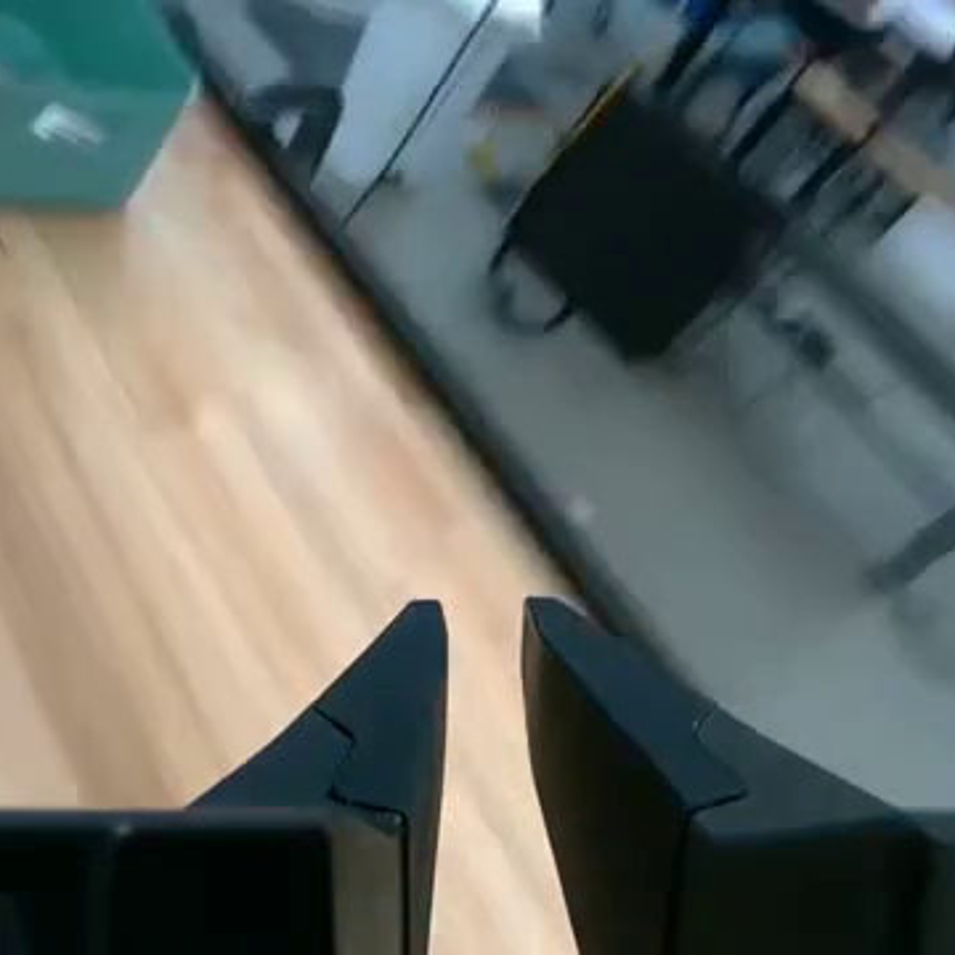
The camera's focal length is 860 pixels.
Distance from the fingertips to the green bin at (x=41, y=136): 16 inches.
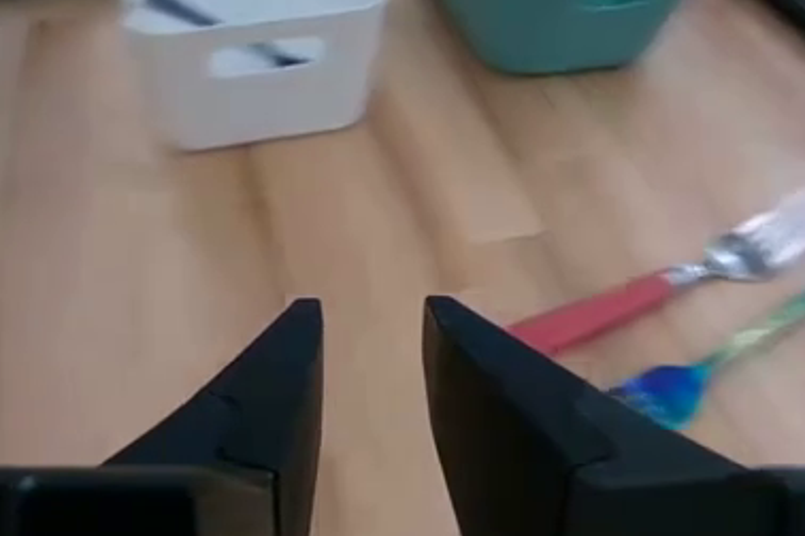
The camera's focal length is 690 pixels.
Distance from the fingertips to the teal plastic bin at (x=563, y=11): 14 inches.
